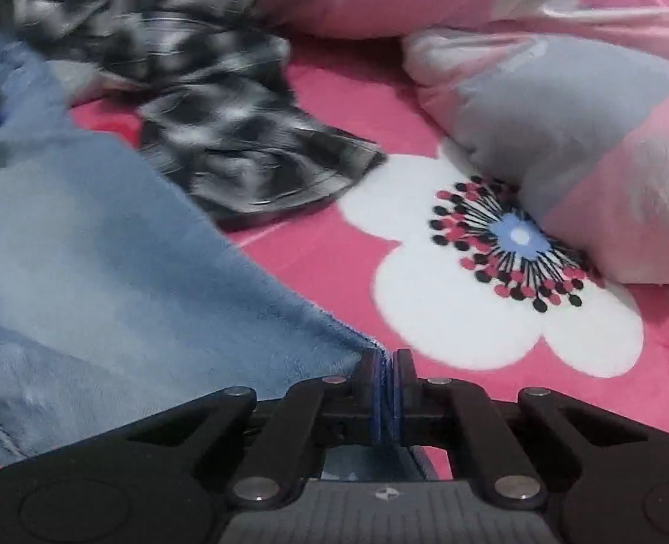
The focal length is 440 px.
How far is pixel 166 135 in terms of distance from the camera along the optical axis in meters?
0.30

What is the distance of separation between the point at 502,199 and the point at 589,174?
7.8 cm

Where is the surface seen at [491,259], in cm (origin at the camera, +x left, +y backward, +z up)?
(-10.1, -27.8, 0.8)

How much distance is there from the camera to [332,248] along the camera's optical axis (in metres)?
0.26

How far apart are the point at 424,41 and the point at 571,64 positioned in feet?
0.45

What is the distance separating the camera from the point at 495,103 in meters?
0.30

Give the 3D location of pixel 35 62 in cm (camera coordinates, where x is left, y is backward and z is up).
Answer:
(26.2, -28.8, 17.1)

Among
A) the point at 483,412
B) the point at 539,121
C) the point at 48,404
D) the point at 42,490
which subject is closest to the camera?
the point at 42,490

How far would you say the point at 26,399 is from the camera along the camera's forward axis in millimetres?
141

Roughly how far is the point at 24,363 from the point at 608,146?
33.6cm

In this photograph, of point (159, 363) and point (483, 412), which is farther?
point (159, 363)

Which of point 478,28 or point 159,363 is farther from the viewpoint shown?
point 478,28

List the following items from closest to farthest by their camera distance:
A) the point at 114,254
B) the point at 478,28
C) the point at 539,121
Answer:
the point at 114,254 → the point at 539,121 → the point at 478,28

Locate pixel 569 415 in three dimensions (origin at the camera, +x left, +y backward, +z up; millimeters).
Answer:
(-47, -79, -30)

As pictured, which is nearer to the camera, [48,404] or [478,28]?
[48,404]

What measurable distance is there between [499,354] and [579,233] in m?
0.12

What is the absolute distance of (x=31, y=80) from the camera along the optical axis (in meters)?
0.28

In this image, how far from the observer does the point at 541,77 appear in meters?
0.27

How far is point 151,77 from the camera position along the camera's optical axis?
12.10 inches

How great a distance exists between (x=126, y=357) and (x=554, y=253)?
0.898ft

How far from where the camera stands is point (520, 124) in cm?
28.3

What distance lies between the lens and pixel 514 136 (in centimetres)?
29.1

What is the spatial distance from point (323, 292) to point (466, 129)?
0.606 feet
